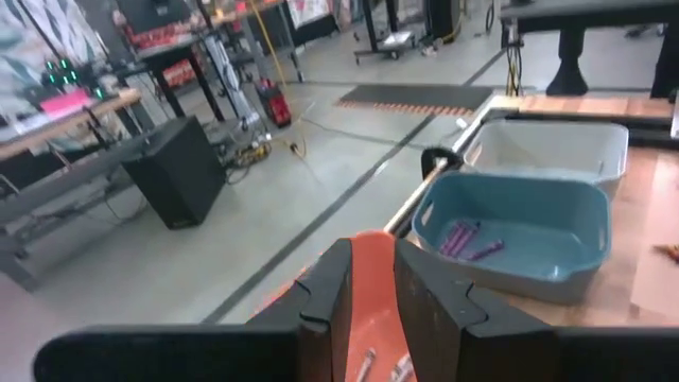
### How much distance separates the camera from the point at x=281, y=140 (meters)?
3.11m.

### Is the point at x=216, y=255 nearer to the camera than the point at x=625, y=105, or the other way round?
The point at x=625, y=105.

### I'd like the distance from the camera to the point at x=620, y=66. Measure in meters.
2.58m.

### Say the depth of the point at x=384, y=202. Measure in meters.
2.01m.

### From where this photo was taken, how far away is the point at x=643, y=211 (meters)?
0.45m.

### What's the camera depth reading for the point at x=372, y=141 (meters)?
2.65m.

### What's the straight distance from the point at x=216, y=255 over to the point at x=281, y=140 (meters)?
1.39m.

### dist the point at x=625, y=105 to the point at x=620, y=66 (meters)?
2.62m.

